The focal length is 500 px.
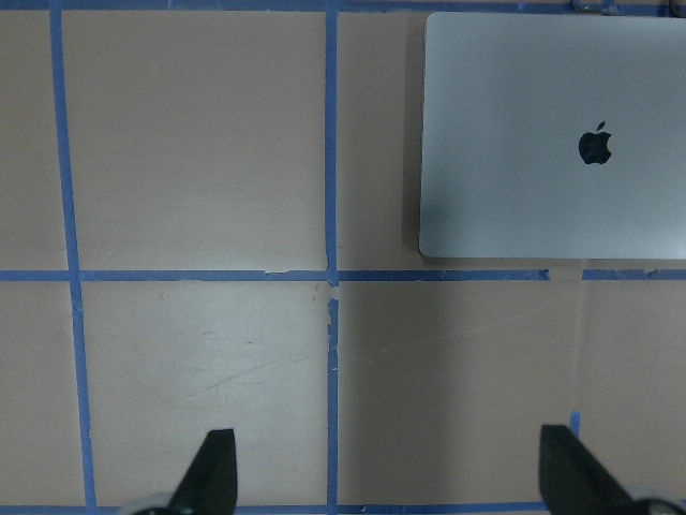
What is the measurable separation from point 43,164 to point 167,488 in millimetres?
333

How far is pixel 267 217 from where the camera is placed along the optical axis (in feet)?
1.50

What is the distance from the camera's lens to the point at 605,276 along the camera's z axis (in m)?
0.47

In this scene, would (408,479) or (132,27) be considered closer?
(132,27)

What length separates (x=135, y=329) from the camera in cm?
47.0

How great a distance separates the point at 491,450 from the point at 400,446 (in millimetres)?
91

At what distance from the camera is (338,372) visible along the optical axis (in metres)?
0.48

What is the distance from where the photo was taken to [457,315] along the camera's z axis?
47.4 cm

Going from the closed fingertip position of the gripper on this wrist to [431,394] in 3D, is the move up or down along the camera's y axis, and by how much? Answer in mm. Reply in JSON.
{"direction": "down", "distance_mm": 76}

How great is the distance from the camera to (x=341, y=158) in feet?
1.48

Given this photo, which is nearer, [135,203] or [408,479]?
[135,203]

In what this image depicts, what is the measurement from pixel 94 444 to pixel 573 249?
0.50 meters

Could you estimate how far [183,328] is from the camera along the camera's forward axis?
1.545 ft

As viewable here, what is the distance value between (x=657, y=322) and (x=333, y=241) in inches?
12.71

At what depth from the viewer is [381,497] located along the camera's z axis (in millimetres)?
500

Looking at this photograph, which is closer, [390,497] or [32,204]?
[32,204]

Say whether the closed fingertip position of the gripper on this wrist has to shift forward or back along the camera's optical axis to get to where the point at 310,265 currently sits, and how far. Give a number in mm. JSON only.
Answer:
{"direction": "forward", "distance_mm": 304}

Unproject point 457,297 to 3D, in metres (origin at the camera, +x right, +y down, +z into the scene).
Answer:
(0.104, 0.039, 0.472)

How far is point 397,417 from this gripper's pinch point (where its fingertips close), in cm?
34.5

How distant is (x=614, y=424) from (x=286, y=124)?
43.3 cm

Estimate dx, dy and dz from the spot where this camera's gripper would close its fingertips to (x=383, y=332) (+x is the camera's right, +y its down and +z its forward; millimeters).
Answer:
(22, 14, 315)

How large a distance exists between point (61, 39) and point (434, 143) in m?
0.34

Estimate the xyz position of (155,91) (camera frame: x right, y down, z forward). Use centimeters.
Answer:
(-17.0, -14.6, 43.9)

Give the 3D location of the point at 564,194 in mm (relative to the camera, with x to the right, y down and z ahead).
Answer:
(197, -56, 452)

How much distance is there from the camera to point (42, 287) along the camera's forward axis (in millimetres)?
463
